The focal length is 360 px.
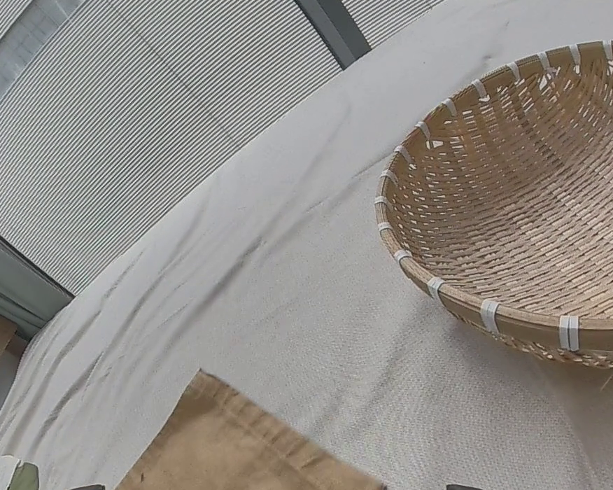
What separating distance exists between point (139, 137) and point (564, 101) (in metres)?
1.181

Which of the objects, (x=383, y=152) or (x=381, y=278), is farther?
(x=383, y=152)

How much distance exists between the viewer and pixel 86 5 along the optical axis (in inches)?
36.62

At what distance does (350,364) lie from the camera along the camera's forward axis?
271mm

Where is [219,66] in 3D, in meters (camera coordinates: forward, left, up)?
(1.120, 0.270, 0.585)

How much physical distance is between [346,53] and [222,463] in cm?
117.8

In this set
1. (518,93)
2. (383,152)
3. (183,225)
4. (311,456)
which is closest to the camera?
(311,456)

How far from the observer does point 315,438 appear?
0.779 ft

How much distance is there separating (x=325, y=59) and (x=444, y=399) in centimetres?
123.1

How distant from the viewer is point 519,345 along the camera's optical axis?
0.509 feet

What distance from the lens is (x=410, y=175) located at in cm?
29.2

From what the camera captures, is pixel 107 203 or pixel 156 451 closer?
pixel 156 451

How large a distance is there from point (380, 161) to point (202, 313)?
0.315 metres

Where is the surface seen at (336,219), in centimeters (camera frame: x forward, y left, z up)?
(44.4, -3.7, 3.1)

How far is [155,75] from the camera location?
3.540 ft

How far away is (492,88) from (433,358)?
0.774 ft

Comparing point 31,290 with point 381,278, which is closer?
point 381,278

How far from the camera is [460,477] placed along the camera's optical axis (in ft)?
0.535

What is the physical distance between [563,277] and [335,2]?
110.7cm

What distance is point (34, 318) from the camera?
3.817 feet

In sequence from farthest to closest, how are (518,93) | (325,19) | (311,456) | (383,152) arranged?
(325,19)
(383,152)
(518,93)
(311,456)

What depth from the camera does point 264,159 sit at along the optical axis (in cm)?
84.4

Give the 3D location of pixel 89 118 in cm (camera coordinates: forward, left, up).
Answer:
(107.1, 70.6, 44.5)
